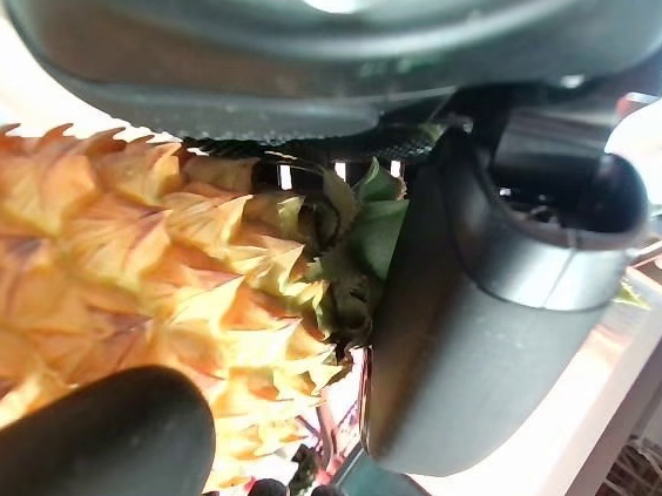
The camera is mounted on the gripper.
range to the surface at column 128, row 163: 83mm
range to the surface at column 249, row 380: 83mm
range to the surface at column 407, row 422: 78mm
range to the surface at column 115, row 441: 48mm
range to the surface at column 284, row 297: 84mm
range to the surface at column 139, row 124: 66mm
